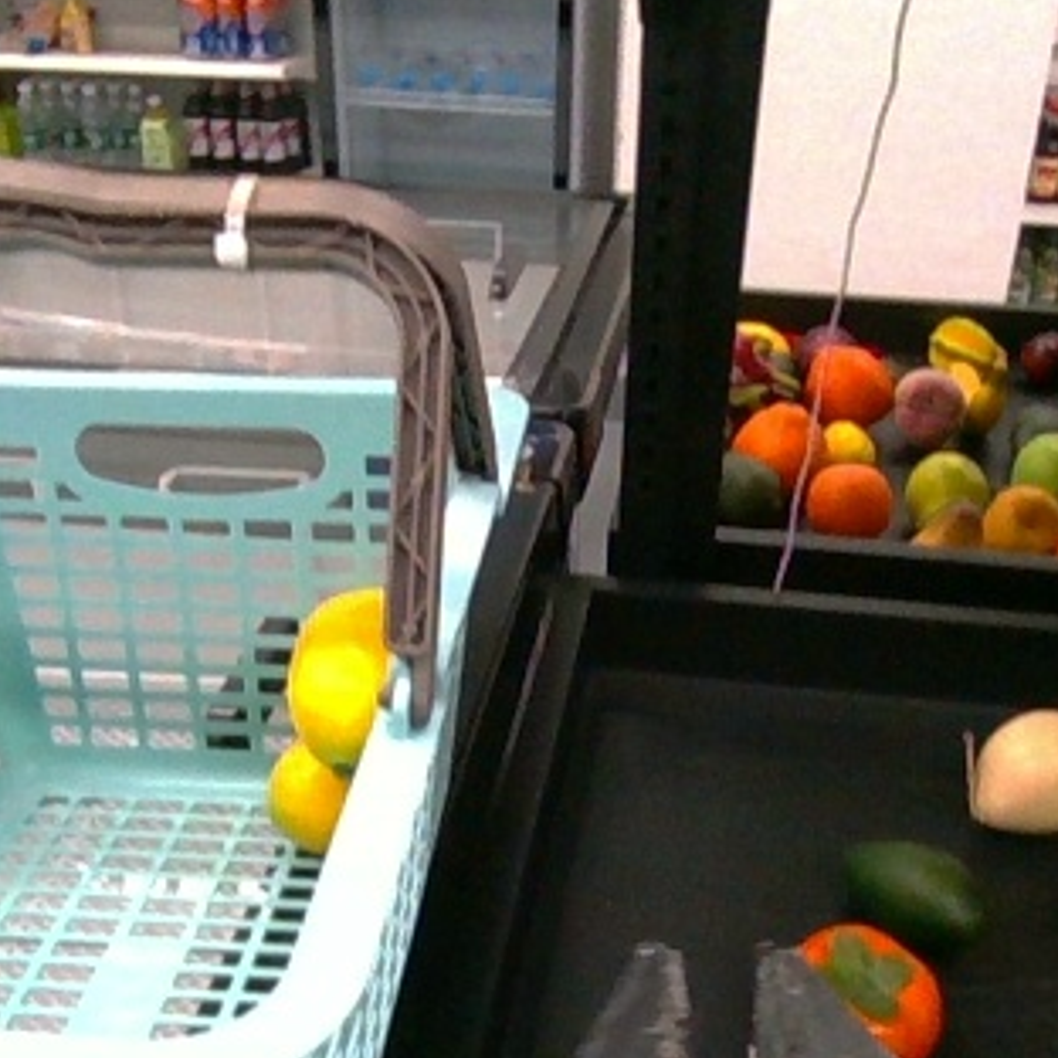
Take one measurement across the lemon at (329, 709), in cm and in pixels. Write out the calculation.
Physical size ~ 4.4 cm
Opposite edges: (319, 756), (344, 643)
Size in pixels = sqrt((344 - 319)**2 + (756 - 643)**2) = 116 px
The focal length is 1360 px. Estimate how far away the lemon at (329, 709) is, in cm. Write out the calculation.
Distance from the camera = focal length * physical size / size in pixels = 1360 * 4.4 / 116 = 51.6 cm
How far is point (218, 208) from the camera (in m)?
0.323
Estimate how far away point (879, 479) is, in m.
1.209
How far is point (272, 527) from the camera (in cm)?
57.0
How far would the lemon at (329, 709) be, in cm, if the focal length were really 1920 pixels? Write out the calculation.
Distance from the camera = focal length * physical size / size in pixels = 1920 * 4.4 / 116 = 72.8 cm
